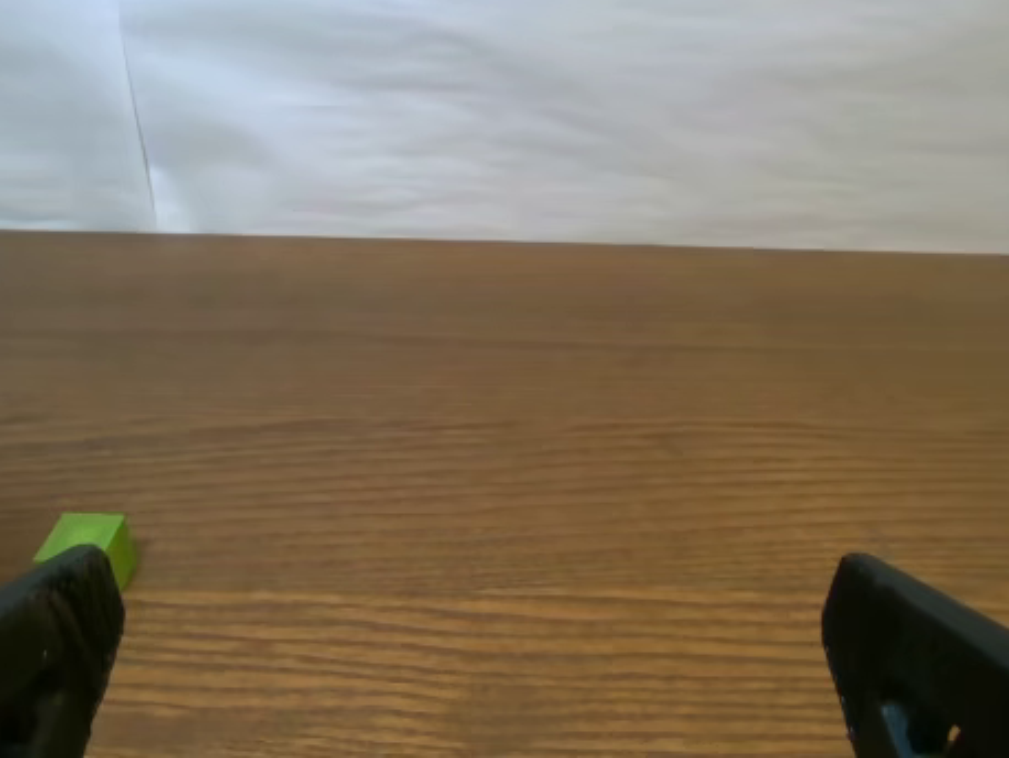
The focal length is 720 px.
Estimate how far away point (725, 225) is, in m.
0.652
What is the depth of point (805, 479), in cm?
38.8
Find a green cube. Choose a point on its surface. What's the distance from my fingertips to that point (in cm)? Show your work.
Where the fingertips would meet: at (470, 590), depth ≈ 9.9 cm
Green cube: at (82, 527), depth ≈ 30.4 cm
Forward = object depth - fingertip depth = 30.4 - 9.9 = 20.5 cm
Right of the fingertips ≈ -16.4 cm
Down from the fingertips ≈ 3.7 cm
Total distance = √(forward² + right² + down²) = √(20.5² + (-16.4)² + 3.7²) = 26.5 cm
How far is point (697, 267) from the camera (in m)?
0.616
